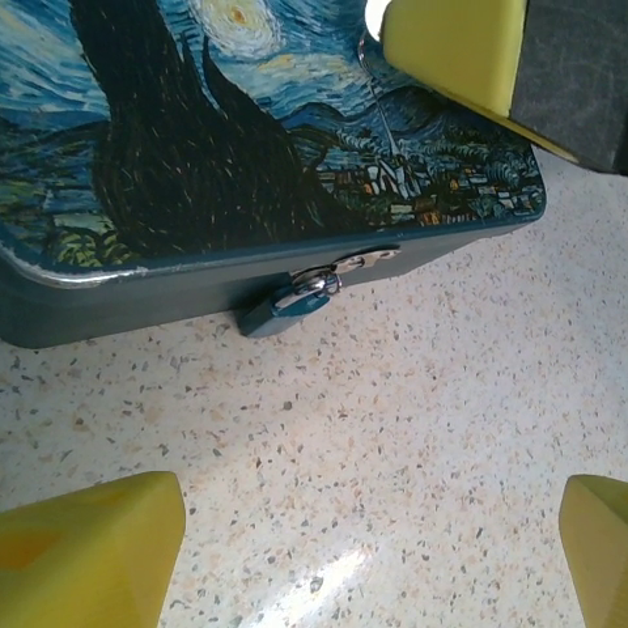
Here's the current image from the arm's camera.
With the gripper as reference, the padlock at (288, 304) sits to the left.
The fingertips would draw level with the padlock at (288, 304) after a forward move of 8cm.
